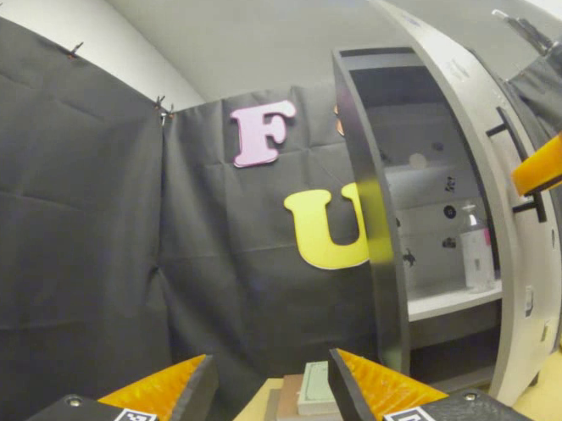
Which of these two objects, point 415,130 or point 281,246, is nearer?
point 415,130

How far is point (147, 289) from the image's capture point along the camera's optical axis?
911 mm

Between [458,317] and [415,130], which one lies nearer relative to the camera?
[458,317]

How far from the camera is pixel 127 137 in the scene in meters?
1.004

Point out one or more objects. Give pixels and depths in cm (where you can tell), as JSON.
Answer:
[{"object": "cabinet shelf", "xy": [452, 301], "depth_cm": 43.5}, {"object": "door", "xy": [494, 192]}, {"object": "bottle", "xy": [476, 252], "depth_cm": 43.8}]

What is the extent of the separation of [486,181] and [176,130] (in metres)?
1.317

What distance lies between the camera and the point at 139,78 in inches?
63.39

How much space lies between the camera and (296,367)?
0.859 meters

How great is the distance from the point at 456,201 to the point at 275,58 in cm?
243.3

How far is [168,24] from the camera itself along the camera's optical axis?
5.368ft

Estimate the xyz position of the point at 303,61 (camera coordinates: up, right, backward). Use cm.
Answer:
(173.8, 23.8, -238.2)

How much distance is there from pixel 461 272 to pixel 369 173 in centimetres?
46.6

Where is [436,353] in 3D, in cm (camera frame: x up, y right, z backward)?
(-43.0, 42.6, -54.2)

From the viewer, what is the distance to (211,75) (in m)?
2.529

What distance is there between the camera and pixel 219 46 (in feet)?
6.840

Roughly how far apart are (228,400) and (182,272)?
664mm

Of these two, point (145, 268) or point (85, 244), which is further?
point (145, 268)

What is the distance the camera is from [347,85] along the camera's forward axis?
0.517 metres
